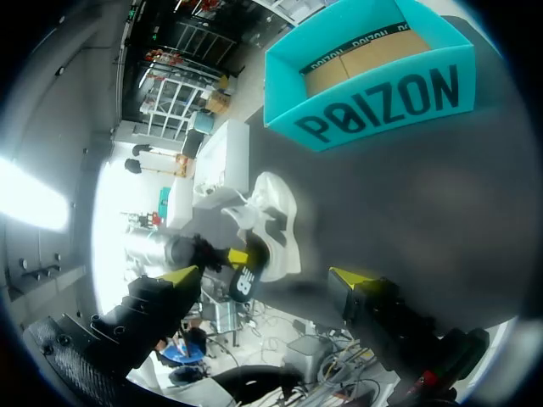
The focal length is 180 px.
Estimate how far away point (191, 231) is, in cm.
118.9
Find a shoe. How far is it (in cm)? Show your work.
Location: (266, 214)
Opposite edges: (252, 193), (297, 273)
Span in the image = √((297 - 252)² + (273 - 193)²) = 92 px
Actual span ≈ 23.1 cm
Distance = focal length · actual span / span in the image = 180 · 23.1 / 92 = 45.2 cm
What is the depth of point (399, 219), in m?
0.248
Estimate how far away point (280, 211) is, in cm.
42.7
